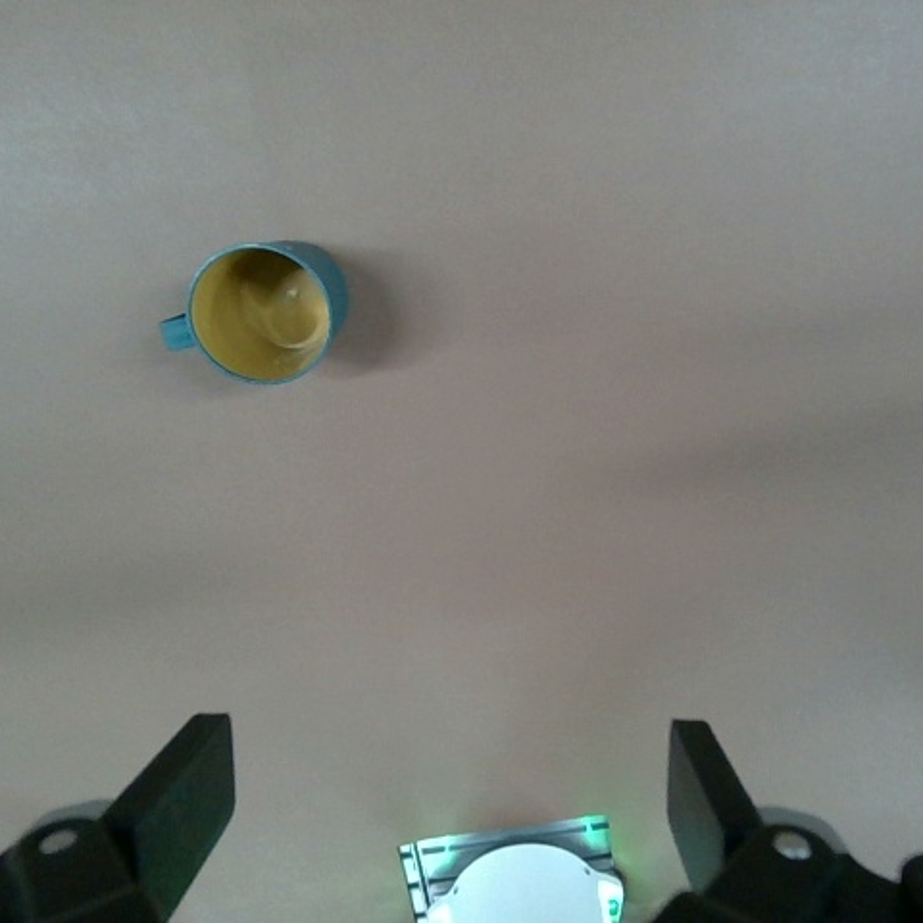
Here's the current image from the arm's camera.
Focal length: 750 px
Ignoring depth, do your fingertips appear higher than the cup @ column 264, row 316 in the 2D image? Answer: no
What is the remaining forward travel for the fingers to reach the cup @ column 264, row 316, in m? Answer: 0.372 m
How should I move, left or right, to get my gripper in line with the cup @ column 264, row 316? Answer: left
